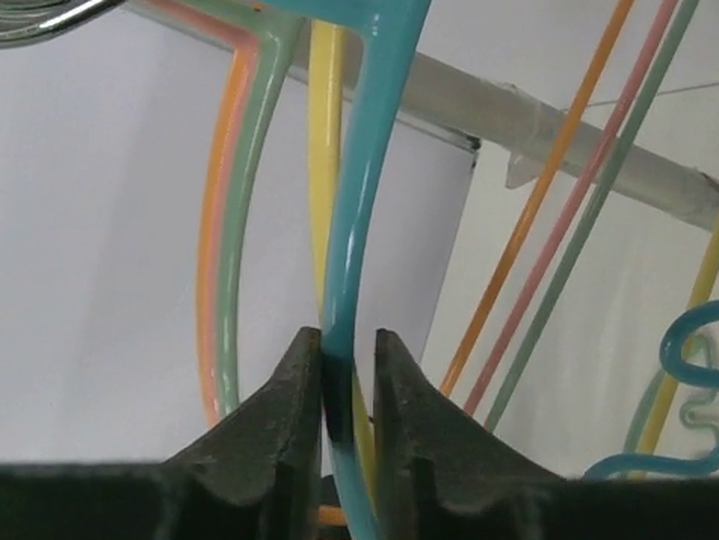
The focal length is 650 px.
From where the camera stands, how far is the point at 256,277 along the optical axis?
89.5cm

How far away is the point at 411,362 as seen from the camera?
0.12 meters

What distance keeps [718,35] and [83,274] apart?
0.71 metres

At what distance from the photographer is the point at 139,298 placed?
0.83 m

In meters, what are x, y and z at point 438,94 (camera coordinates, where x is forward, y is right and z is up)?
(0.191, 0.023, 0.052)

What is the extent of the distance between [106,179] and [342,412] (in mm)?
743

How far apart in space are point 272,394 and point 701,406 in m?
0.53

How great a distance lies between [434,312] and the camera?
1016 mm

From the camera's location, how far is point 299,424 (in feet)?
0.30

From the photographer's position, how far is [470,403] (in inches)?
31.44

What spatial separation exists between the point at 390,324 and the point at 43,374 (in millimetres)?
476

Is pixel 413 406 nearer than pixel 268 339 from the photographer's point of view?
Yes

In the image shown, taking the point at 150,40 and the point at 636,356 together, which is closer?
the point at 636,356

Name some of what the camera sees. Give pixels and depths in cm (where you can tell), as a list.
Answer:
- blue hanger (375, 130)
- rail (666, 176): 24.8 cm

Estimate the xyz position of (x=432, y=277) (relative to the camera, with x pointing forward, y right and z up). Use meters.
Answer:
(1.007, 0.113, -0.012)

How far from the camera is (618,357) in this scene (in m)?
0.62

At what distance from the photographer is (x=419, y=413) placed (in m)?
0.10

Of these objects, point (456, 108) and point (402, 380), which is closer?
point (402, 380)
